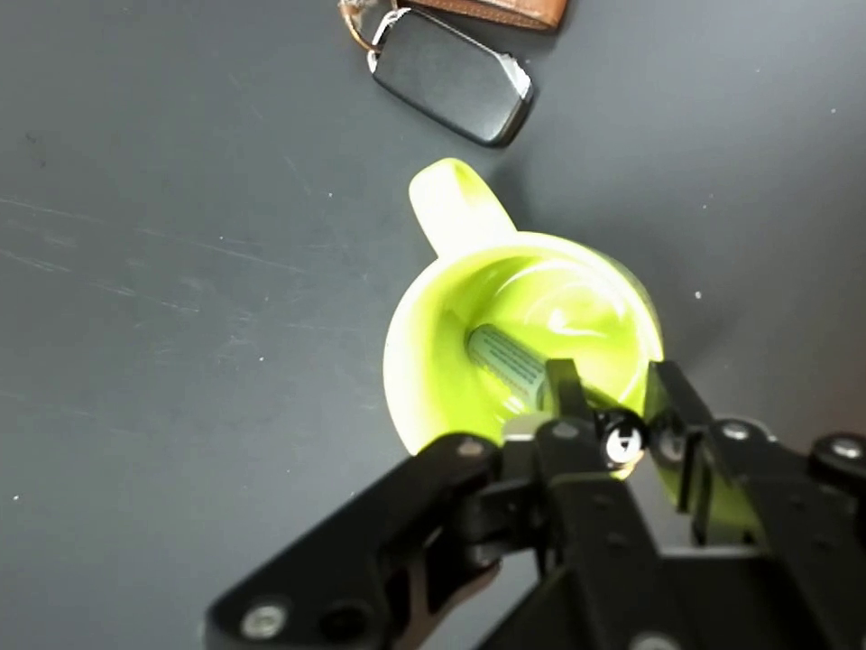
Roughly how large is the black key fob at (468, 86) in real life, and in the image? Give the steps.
True size ≈ 7.5 cm
Opposite edges: (374, 37), (524, 115)
Apparent size = √((524 − 374)² + (115 − 37)²) = 169 px
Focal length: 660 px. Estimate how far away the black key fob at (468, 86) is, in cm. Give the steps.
Distance = focal length × true size ÷ apparent size = 660 × 7.5 ÷ 169 = 29.3 cm
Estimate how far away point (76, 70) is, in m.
0.34
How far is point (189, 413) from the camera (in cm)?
34.6
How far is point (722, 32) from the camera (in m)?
0.26
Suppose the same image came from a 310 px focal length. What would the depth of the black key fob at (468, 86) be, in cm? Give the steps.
Distance = focal length × true size ÷ apparent size = 310 × 7.5 ÷ 169 = 13.8 cm
